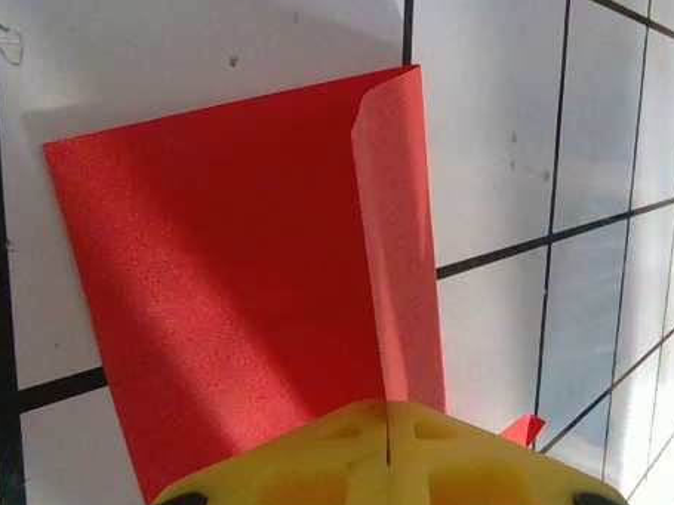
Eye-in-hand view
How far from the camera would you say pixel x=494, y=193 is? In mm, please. 197 mm
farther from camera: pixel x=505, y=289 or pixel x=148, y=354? pixel x=505, y=289
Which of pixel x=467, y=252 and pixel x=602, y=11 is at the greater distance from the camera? pixel x=602, y=11
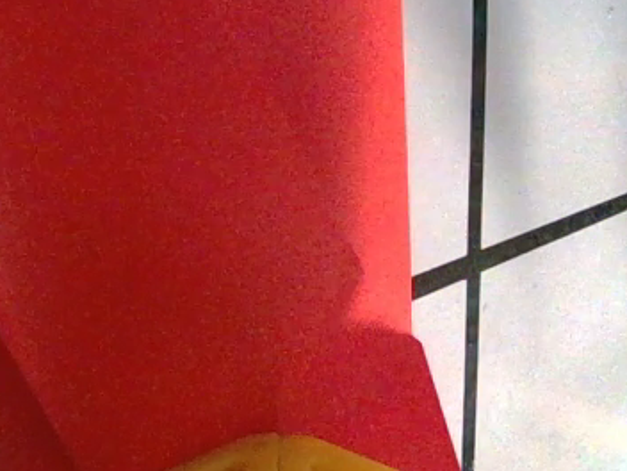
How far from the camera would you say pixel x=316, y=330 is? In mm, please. 88 mm
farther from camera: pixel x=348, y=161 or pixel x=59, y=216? pixel x=348, y=161
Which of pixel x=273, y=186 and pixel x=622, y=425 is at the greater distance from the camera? pixel x=622, y=425
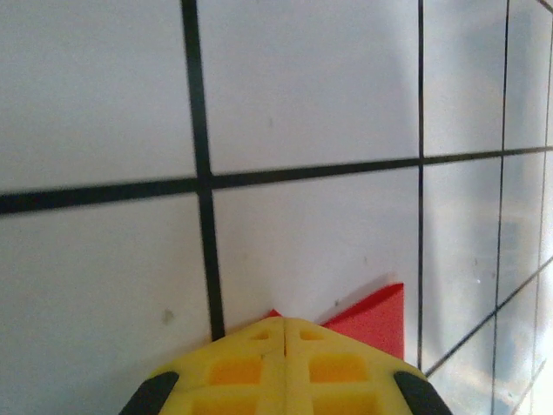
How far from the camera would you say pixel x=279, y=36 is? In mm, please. 89 mm
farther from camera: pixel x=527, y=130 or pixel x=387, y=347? pixel x=527, y=130
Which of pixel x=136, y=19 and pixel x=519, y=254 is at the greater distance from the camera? pixel x=519, y=254
